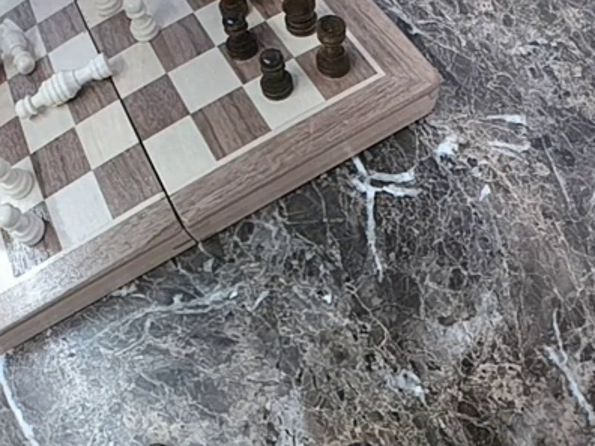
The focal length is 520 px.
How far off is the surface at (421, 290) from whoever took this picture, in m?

0.238

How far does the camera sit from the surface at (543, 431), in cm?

21.2

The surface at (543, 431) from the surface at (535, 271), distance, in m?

0.078

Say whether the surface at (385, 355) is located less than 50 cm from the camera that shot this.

Yes

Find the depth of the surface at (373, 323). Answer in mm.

235

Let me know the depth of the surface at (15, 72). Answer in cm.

26.8

